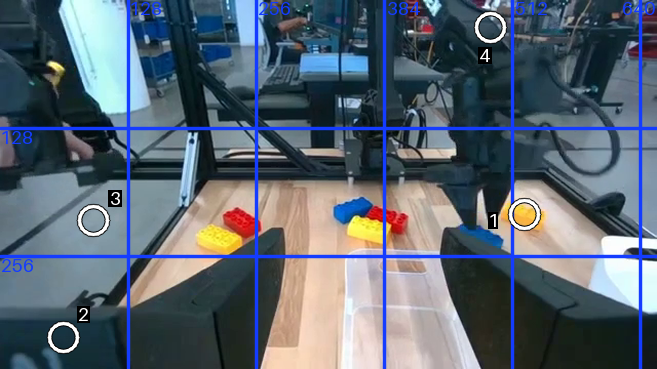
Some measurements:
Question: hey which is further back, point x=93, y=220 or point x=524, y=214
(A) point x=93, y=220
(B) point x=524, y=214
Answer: A

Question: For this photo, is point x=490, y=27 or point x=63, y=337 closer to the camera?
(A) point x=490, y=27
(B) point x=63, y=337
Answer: B

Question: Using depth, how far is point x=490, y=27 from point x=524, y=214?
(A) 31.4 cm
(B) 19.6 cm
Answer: A

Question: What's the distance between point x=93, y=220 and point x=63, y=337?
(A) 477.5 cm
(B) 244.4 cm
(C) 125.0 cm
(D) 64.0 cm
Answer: B

